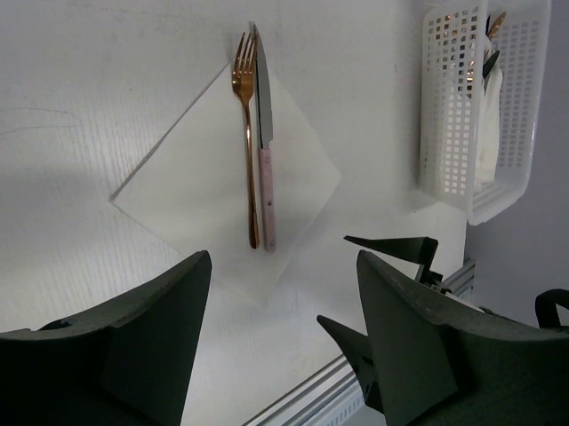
Which side would I find the slender copper fork on relative to my fingers, left or right? -> Left, I think.
Looking at the image, how far left or right of the fingertips is the pink-handled steel knife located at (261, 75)? -> 24 mm to the left or so.
Is the pink knife handle sitting left or right of the fingertips? -> I'd say left.
What is the depth gap between the gripper fingertips and the pink-handled steel knife, along the approach direction only? -> About 248 mm, forward only.
What's the distance between the gripper's fingertips and the thin white square paper napkin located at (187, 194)? -> Close to 198 mm.
Is the slender copper fork beyond where the jaws end up after a 600 mm advance along their pointing direction? True or false? -> False.
